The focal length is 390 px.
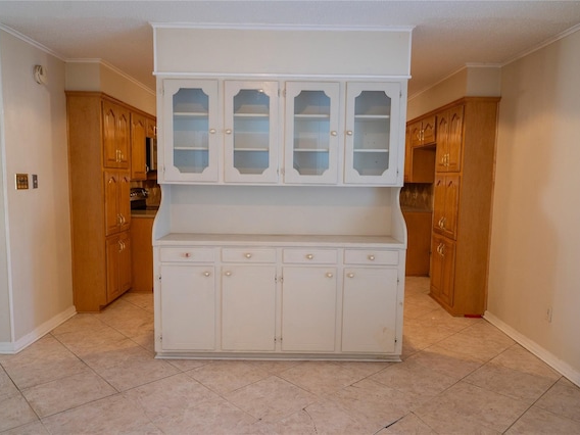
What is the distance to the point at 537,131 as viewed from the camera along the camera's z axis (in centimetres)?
324

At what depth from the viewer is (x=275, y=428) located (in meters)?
2.18

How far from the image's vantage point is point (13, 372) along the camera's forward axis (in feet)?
8.98

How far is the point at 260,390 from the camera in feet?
8.41

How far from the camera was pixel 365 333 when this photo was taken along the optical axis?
2955mm

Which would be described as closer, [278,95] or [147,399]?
[147,399]

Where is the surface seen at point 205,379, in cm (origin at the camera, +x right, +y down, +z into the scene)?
(-59, 113, 270)

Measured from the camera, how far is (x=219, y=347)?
2944 millimetres

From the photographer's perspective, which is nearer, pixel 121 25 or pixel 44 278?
pixel 121 25

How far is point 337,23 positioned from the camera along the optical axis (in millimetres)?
2784

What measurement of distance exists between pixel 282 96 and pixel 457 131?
207 cm

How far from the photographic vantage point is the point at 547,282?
3074mm

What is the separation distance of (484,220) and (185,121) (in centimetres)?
301

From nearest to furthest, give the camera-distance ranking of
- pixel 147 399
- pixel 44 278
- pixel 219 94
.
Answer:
pixel 147 399, pixel 219 94, pixel 44 278

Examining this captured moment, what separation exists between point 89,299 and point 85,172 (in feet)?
4.24

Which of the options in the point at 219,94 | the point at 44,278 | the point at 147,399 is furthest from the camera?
the point at 44,278

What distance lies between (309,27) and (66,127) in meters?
2.55

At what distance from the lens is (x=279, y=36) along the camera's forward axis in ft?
9.39

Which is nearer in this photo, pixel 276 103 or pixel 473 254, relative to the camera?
pixel 276 103

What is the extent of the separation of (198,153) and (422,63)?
2.39 meters

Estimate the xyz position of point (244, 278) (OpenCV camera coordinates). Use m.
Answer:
(-0.34, 0.46, 2.93)

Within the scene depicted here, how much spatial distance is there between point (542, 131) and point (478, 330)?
6.06 feet

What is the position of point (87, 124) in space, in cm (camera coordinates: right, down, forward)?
(-198, -91, 376)
